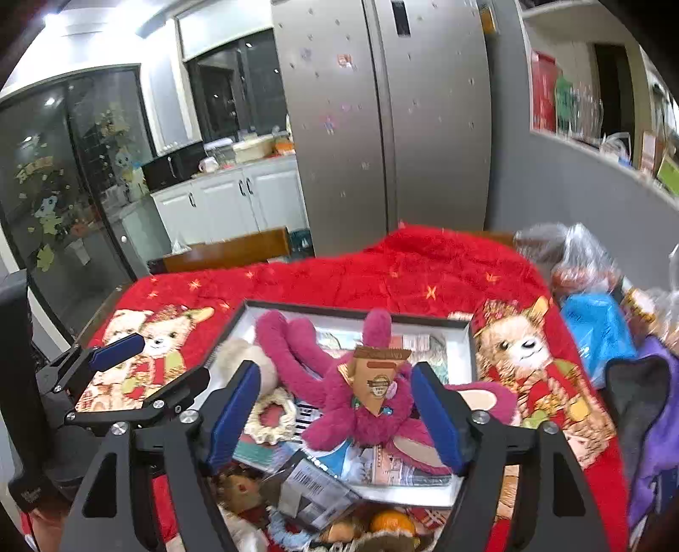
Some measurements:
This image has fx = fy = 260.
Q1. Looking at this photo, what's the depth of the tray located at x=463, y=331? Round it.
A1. about 11 in

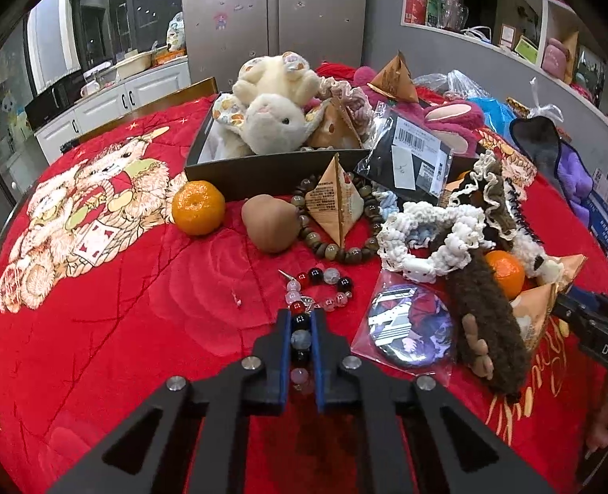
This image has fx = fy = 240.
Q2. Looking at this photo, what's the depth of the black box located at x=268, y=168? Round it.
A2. about 7 in

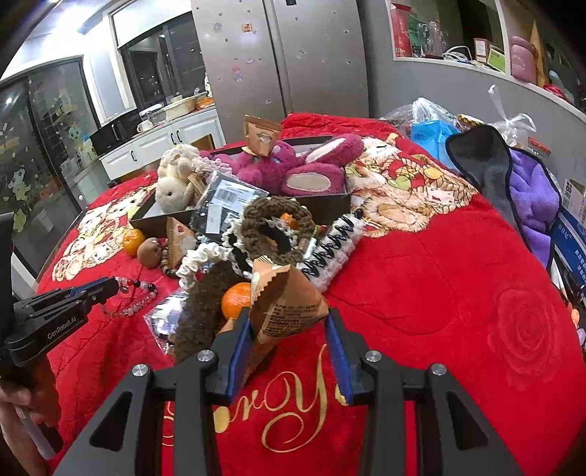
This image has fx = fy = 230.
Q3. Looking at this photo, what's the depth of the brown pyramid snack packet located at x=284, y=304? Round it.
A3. about 4 in

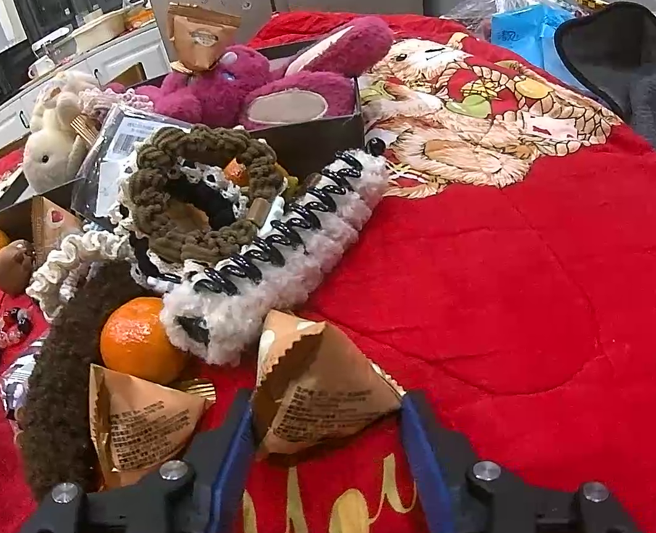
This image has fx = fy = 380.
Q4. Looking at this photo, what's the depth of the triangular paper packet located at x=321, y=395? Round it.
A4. about 4 in

